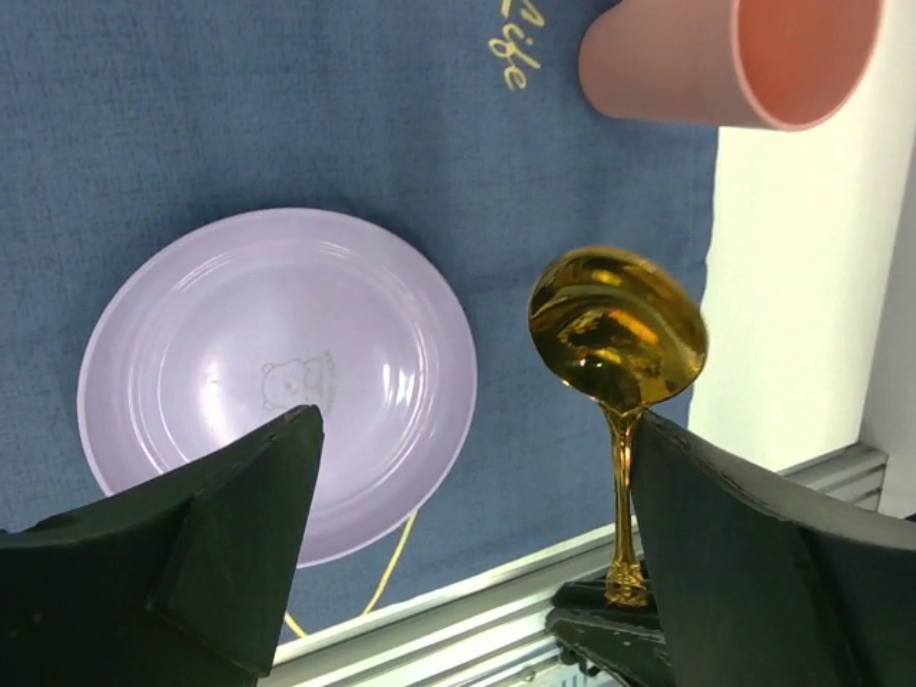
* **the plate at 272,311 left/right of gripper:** Left
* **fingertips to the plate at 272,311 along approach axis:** 5 inches
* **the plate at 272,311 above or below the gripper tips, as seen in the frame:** Above
